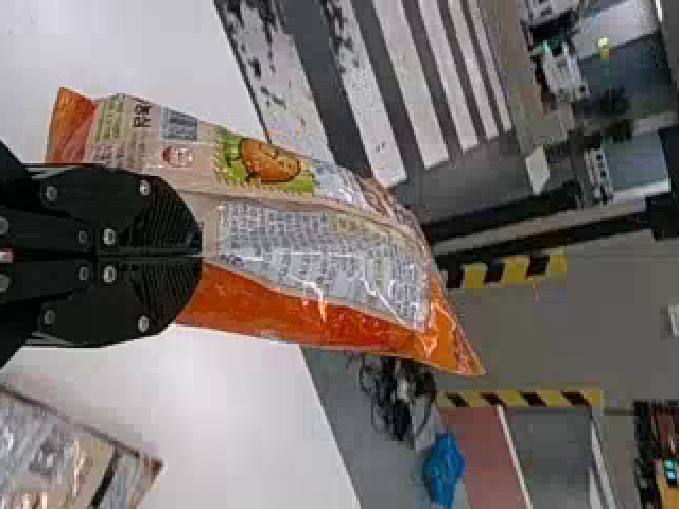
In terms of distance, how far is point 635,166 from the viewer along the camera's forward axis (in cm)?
1262.7

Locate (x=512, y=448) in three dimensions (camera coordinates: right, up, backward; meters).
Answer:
(1.109, -1.247, -2.934)

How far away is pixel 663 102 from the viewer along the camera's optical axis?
11.921 m

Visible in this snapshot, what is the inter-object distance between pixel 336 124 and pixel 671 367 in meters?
1.753

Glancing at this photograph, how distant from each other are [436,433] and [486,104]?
373.1 centimetres

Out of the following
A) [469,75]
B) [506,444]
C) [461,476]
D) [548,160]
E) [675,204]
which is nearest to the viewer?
[675,204]

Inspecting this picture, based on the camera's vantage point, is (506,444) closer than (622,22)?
Yes

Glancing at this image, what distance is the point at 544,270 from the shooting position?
1969 mm

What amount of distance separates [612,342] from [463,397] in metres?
0.753

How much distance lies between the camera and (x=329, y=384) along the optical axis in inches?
69.37

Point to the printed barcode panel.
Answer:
(179, 126)

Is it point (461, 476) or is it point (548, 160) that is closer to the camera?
point (461, 476)

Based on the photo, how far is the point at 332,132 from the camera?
83.88 inches

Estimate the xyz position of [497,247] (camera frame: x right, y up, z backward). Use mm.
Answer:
(437, 21, -1270)

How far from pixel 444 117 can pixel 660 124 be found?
11735 millimetres

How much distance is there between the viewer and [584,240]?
1.151m

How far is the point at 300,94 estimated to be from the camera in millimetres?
1966

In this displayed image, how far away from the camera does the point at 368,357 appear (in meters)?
1.990
